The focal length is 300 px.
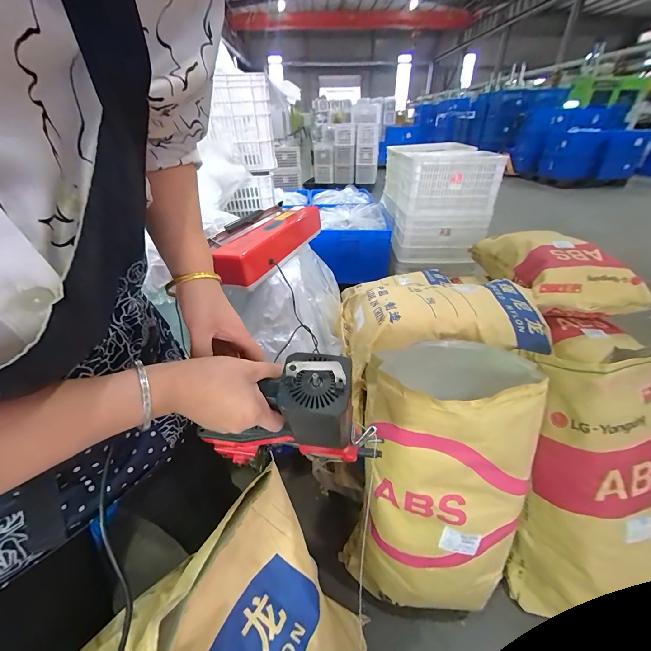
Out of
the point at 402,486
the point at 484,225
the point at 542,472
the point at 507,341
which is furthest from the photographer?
the point at 484,225

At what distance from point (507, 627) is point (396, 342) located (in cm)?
80.4

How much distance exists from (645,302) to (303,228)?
1.352 metres

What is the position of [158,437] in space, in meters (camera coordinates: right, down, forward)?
(-0.213, 0.143, 0.386)

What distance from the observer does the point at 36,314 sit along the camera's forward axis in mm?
136

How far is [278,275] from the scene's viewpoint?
2.443 ft

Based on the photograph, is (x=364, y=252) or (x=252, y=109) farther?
(x=364, y=252)

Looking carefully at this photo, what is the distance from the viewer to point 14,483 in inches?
7.16

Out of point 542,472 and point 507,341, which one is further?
point 507,341

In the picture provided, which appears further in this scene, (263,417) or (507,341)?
(507,341)

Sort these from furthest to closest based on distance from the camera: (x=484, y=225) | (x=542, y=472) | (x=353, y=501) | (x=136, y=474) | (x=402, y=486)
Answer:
(x=484, y=225) → (x=353, y=501) → (x=542, y=472) → (x=402, y=486) → (x=136, y=474)

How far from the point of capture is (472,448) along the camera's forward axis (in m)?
0.581

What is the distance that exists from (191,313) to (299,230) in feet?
2.213

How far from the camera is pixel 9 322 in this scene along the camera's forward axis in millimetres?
130

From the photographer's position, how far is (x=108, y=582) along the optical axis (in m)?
0.615

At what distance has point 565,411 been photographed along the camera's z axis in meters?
0.679

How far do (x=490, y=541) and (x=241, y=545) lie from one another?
0.534m

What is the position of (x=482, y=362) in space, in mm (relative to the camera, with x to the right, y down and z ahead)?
(407, 96, 785)

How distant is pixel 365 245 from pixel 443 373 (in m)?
1.299

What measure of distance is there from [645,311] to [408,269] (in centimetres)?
114.4

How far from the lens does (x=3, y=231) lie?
118 mm

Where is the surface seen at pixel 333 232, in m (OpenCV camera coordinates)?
(0.047, -0.555, 1.796)

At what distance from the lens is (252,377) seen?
32.5cm
